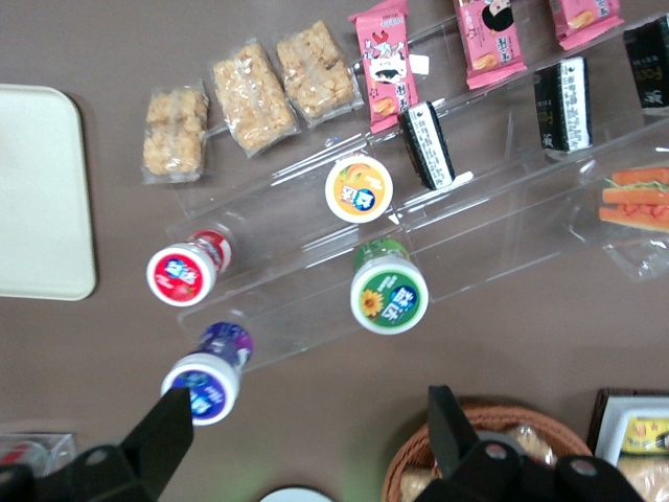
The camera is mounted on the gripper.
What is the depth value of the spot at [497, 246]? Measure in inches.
20 inches
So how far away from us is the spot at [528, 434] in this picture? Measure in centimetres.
54 centimetres
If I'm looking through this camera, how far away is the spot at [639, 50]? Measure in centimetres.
35 centimetres
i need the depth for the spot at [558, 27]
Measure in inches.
16 inches
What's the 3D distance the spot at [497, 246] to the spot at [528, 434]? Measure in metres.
0.26 metres
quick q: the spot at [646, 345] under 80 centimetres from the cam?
yep
